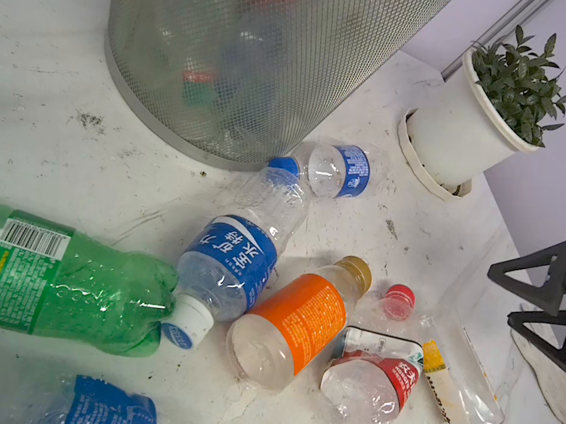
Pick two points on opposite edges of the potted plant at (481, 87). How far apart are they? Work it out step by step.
Physical size ≈ 14.5 cm
Opposite edges: (465, 52), (512, 152)
Size in pixels = √((512 - 465)² + (152 - 52)²) = 110 px
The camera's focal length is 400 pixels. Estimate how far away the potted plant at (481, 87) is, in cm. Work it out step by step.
Distance = focal length · physical size / size in pixels = 400 · 14.5 / 110 = 52.7 cm
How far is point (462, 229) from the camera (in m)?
0.649
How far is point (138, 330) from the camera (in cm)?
24.8
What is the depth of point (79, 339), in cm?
23.8
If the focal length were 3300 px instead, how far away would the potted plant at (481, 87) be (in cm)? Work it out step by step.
Distance = focal length · physical size / size in pixels = 3300 · 14.5 / 110 = 435.0 cm
